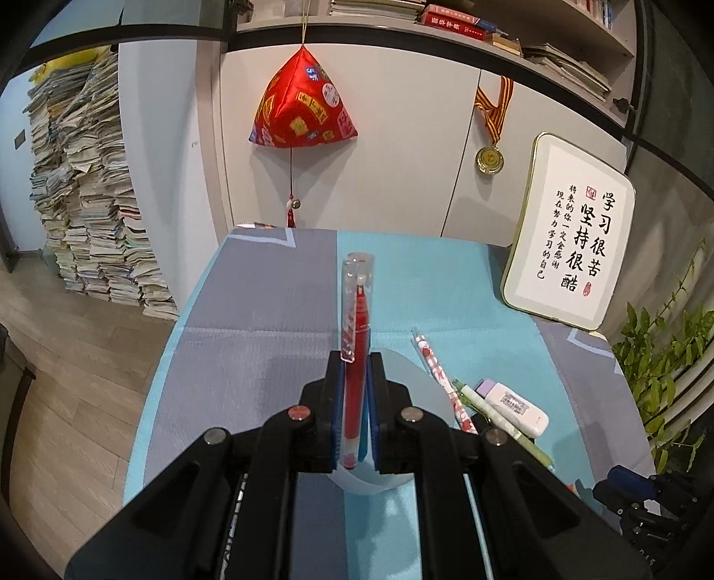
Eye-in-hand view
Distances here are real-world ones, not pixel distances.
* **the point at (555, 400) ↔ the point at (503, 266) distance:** 9 inches
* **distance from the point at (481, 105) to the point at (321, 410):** 23 inches
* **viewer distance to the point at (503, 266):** 15 inches
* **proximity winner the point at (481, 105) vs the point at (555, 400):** the point at (555, 400)
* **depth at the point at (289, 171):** 21 inches
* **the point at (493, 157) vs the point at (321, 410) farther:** the point at (493, 157)
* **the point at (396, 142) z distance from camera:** 19 inches
